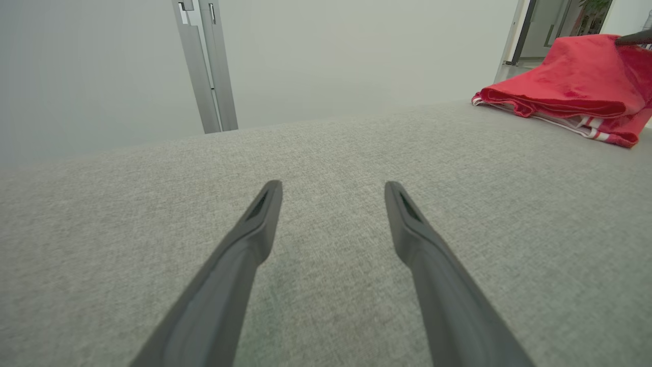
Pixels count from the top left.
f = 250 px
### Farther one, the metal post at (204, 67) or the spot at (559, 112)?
Looks like the metal post at (204, 67).

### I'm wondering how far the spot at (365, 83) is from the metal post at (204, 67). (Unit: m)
I'd say 0.418 m.

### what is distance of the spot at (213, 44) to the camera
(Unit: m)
Looks like 0.495 m.

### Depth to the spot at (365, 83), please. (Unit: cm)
It's 70.6 cm away.

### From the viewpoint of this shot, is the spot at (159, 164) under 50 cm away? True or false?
true

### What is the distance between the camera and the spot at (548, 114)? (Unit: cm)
Estimated at 31.5 cm.

